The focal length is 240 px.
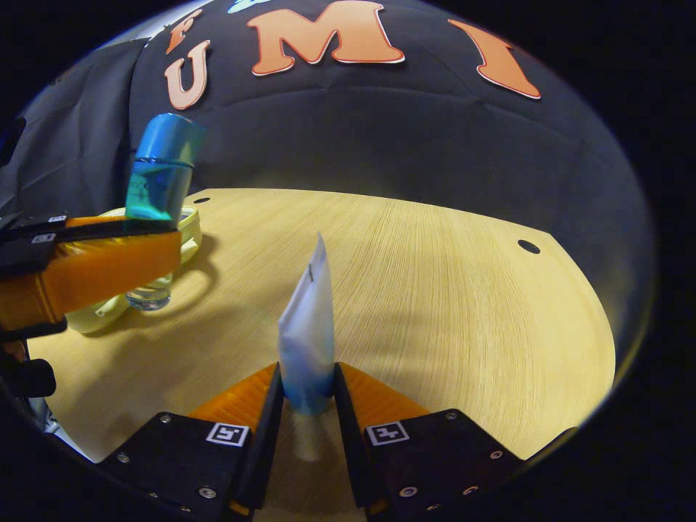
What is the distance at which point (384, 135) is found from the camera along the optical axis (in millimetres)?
432

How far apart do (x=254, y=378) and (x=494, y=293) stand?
0.290m

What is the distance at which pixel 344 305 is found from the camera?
0.797 ft

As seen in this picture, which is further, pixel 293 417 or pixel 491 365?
pixel 491 365

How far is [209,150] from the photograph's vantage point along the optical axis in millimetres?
556

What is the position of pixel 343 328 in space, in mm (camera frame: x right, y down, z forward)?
(-3, 73, 216)

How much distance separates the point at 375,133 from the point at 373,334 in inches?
17.71

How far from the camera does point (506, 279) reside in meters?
0.286

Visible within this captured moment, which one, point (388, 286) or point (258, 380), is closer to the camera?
point (258, 380)

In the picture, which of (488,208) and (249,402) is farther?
(488,208)

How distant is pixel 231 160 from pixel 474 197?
664 millimetres

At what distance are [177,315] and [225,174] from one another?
1.941 feet

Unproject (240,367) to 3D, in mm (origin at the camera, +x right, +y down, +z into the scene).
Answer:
(-88, 104, 163)

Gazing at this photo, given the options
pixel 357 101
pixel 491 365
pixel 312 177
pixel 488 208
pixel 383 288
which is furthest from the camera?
pixel 312 177

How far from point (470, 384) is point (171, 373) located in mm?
268

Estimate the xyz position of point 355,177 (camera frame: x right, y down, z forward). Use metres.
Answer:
(0.025, -0.225, 0.530)

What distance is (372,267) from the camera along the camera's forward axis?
0.997 ft

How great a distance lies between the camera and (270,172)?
57.6 cm

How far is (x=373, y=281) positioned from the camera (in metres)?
0.280

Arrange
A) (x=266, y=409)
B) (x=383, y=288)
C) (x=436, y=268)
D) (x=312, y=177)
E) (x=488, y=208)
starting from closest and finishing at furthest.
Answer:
(x=266, y=409)
(x=383, y=288)
(x=436, y=268)
(x=488, y=208)
(x=312, y=177)

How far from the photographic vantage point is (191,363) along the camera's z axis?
0.157 metres

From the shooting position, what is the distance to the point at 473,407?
135 millimetres

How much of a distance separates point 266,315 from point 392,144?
0.451 metres
